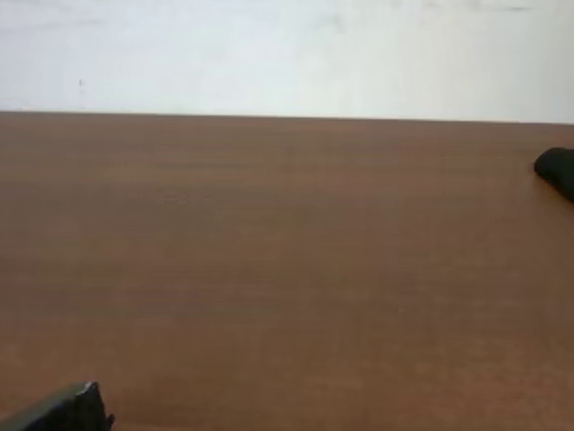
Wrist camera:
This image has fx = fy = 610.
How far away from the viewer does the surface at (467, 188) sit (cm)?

49.5

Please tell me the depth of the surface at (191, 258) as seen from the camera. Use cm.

44.5

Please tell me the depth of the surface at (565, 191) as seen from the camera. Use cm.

47.0

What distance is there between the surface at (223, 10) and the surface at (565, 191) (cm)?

36.1

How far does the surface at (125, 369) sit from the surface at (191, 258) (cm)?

10.4

